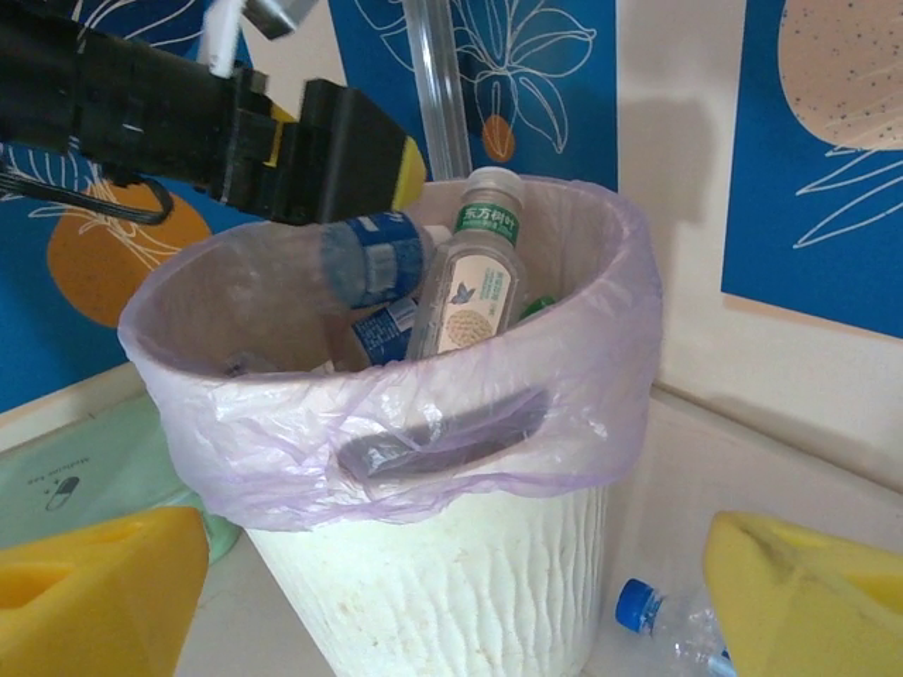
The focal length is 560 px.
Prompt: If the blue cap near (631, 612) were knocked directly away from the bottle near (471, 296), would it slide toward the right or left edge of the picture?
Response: right

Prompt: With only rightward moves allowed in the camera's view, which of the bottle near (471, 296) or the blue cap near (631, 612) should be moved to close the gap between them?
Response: the bottle

